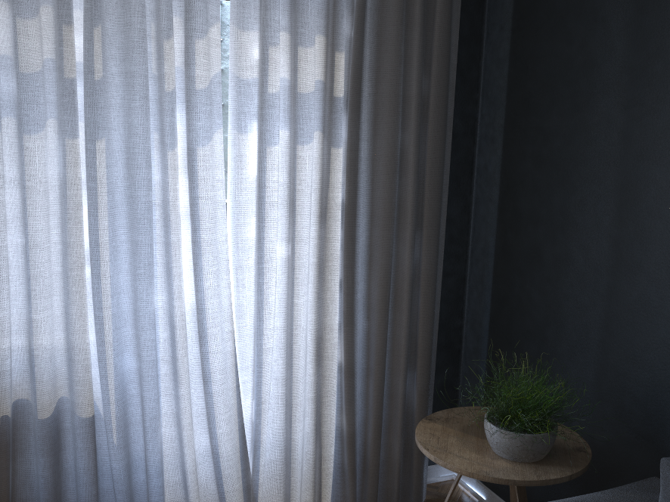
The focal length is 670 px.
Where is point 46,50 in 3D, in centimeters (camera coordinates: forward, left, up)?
(218, 92, 64)

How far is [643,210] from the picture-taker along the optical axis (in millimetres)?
2178

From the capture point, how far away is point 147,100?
7.42 ft

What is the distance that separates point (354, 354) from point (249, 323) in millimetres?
454

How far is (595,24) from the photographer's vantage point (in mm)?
2360

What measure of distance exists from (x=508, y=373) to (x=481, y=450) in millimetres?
722

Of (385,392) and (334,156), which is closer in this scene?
(334,156)

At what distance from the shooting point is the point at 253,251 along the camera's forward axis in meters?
2.53

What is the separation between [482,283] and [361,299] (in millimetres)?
630

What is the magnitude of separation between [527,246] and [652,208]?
0.64 m

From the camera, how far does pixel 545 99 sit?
2608 millimetres

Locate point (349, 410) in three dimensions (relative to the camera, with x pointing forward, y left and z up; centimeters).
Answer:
(275, -6, -66)

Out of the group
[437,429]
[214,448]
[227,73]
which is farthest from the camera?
[227,73]

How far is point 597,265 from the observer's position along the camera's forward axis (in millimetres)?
2373

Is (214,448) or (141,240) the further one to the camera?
(214,448)

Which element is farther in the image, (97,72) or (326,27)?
(326,27)

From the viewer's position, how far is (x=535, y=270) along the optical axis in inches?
106

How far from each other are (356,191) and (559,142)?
2.60ft

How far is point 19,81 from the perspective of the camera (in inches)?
83.7

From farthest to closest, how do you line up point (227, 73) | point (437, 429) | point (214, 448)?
point (227, 73) > point (214, 448) > point (437, 429)

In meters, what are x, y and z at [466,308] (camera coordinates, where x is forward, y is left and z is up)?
(3.15, -0.62, -0.27)

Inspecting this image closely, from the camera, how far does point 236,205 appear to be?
248cm

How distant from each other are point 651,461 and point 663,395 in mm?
236
